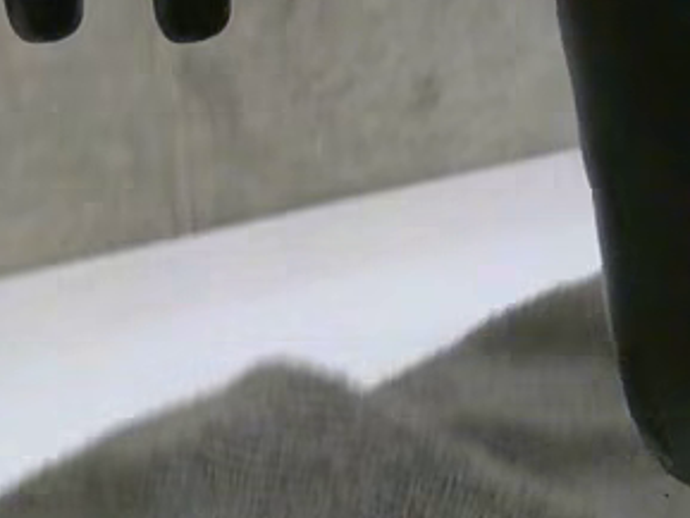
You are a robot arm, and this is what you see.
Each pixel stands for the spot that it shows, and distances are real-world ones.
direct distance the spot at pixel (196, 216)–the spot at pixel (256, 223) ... 1.8 inches
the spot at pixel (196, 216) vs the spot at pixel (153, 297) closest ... the spot at pixel (153, 297)
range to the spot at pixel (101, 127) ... 24.8 inches
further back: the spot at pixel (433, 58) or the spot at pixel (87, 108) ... the spot at pixel (433, 58)
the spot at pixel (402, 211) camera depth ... 28.1 inches
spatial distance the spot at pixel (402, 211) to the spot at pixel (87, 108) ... 9.6 inches
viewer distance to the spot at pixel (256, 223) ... 27.4 inches
